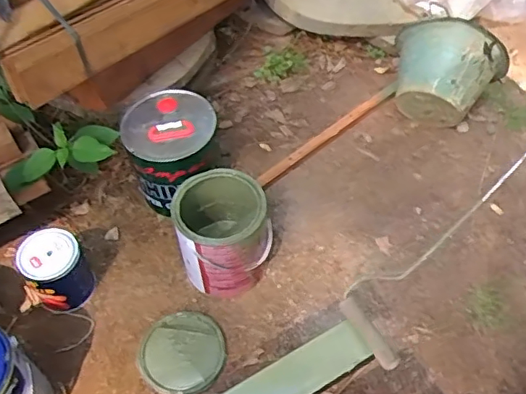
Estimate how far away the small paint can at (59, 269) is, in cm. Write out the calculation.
Endpoints: (31, 232), (83, 305)
Physical size ≈ 16.8 cm
Size in the image = sqrt((83 - 31)^2 + (305 - 232)^2) = 90 px
Focal length ≈ 560 px
Depth = focal length * physical size / size in the image = 560 * 16.8 / 90 = 104.5 cm
